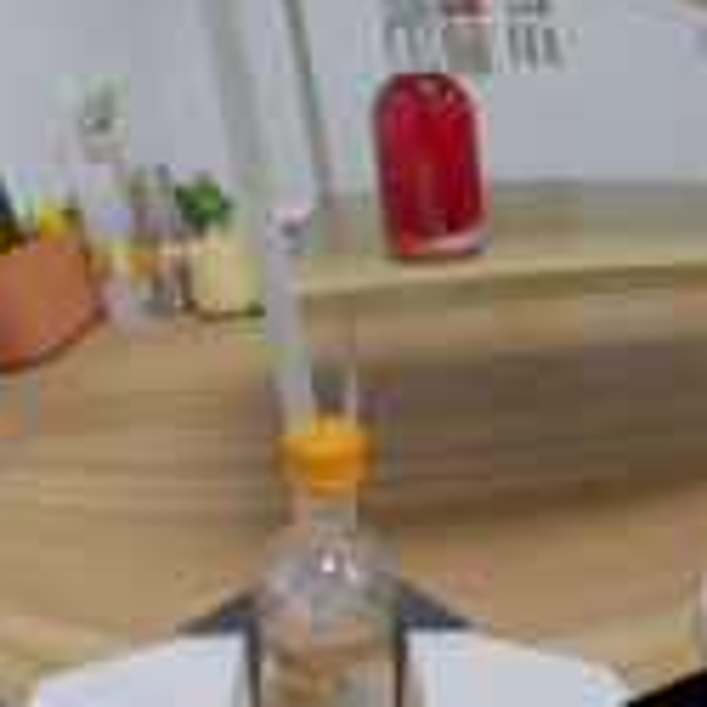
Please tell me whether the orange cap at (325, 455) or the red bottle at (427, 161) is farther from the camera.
red bottle
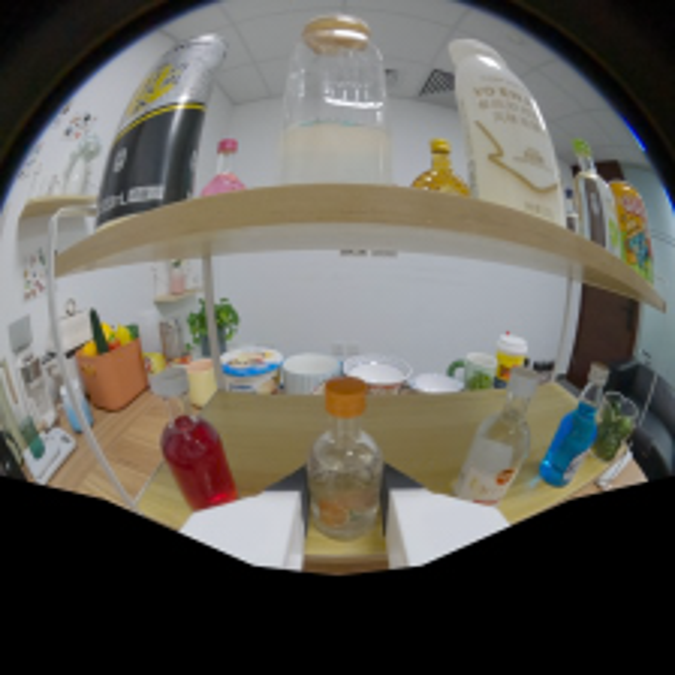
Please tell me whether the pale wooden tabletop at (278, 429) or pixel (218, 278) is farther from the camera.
pixel (218, 278)
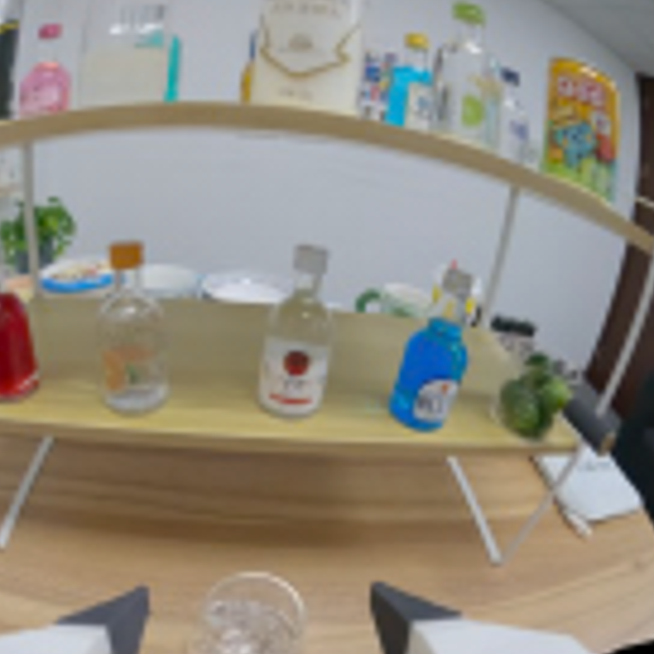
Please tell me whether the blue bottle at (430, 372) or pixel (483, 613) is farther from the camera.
pixel (483, 613)
